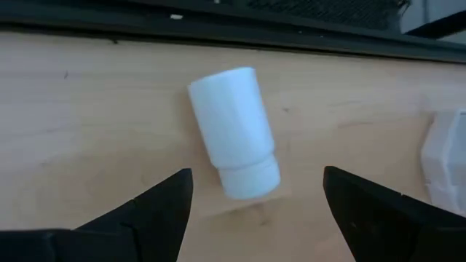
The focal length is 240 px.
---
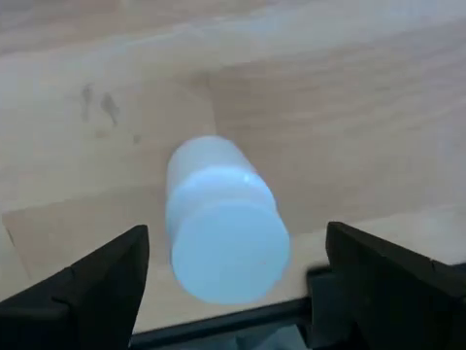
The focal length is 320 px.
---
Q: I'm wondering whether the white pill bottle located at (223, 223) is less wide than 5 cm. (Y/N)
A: Y
